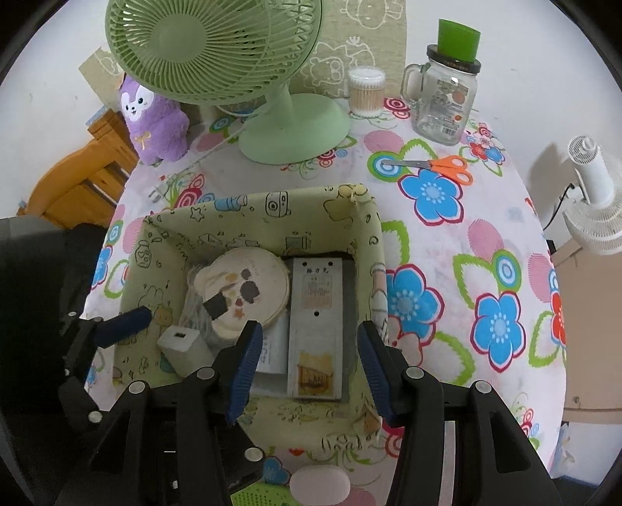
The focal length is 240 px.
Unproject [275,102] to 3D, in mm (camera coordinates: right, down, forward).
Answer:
(-46, -226, 272)

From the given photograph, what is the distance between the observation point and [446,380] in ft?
0.595

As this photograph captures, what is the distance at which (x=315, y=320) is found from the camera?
0.195 m

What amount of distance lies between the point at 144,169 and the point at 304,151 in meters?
0.349

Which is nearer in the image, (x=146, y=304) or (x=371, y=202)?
(x=371, y=202)

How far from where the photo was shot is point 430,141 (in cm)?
28.9

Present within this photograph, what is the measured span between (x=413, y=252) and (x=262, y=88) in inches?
9.16

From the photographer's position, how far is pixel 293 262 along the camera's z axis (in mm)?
217

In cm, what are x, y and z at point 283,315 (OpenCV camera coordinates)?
(-2.1, 4.1, 19.7)

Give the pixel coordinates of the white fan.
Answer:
[595, 195]

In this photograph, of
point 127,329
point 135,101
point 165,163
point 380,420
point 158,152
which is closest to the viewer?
point 380,420

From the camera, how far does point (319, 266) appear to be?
8.36 inches

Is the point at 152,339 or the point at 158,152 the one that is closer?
the point at 152,339

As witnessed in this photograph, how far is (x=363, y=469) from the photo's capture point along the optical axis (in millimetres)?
162

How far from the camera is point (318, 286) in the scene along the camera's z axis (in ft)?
0.674

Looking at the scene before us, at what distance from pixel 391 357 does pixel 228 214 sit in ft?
0.480

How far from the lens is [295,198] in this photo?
157 millimetres

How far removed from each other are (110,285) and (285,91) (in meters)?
0.394
